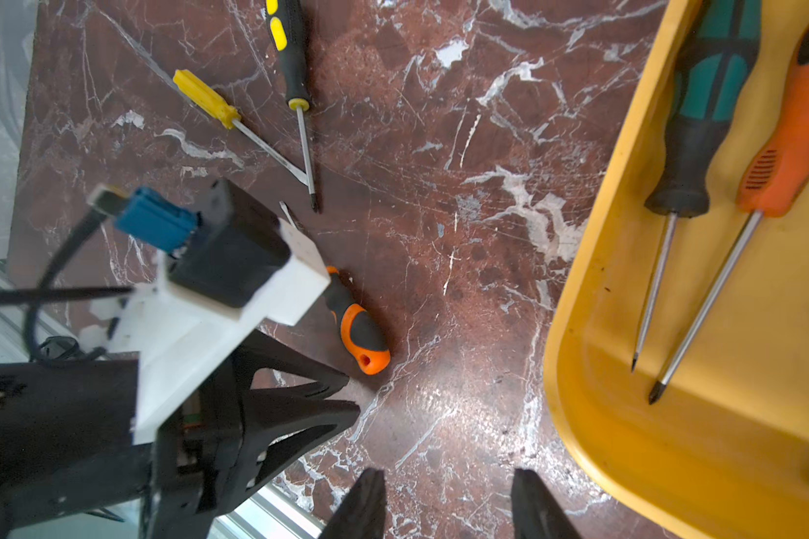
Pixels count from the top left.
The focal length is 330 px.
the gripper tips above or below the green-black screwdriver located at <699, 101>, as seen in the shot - Below
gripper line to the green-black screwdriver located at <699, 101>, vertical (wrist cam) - Up 9 centimeters
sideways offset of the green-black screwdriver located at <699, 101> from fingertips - Right 11 centimeters
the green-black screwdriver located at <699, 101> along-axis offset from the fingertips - 10 centimeters
